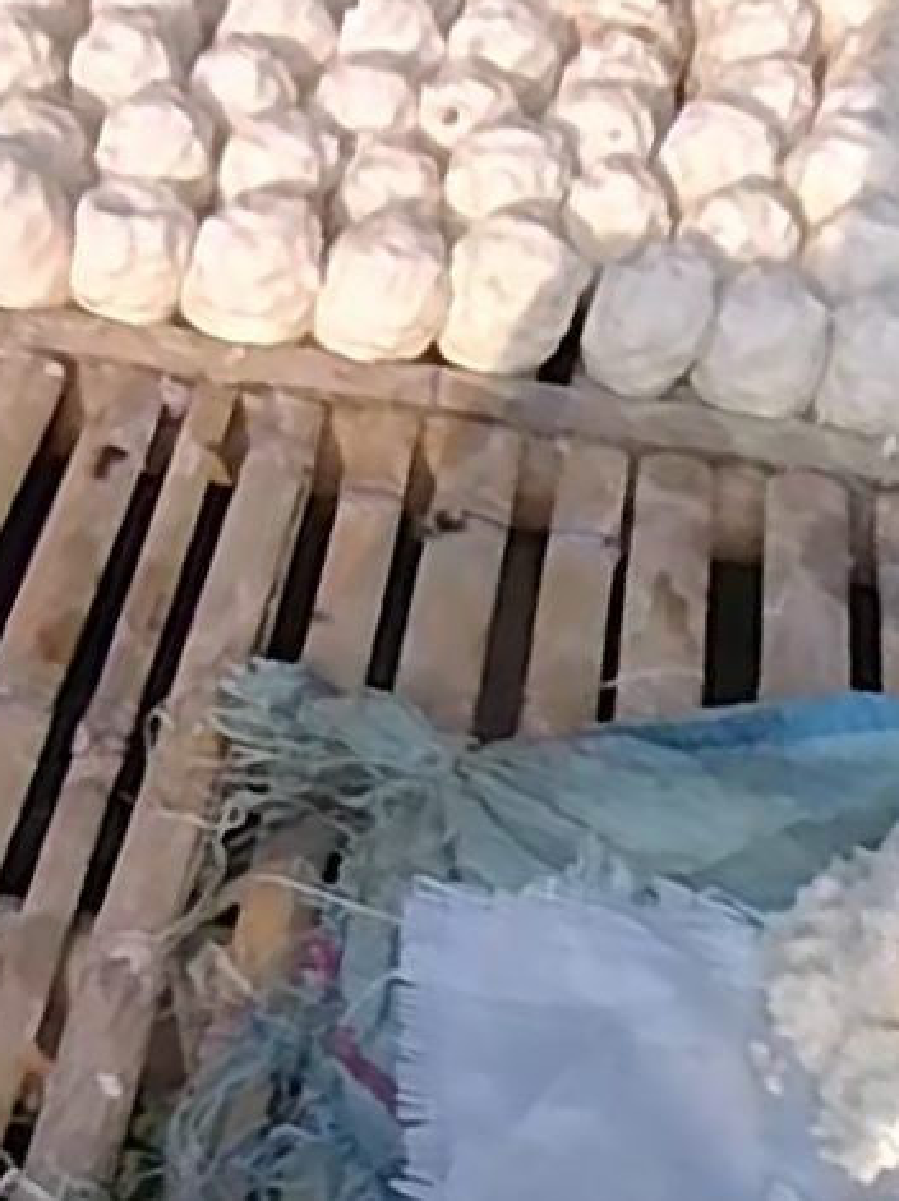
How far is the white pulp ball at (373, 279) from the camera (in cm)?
114.4
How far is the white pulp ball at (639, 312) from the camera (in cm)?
114.7
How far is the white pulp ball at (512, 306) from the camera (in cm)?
114.0
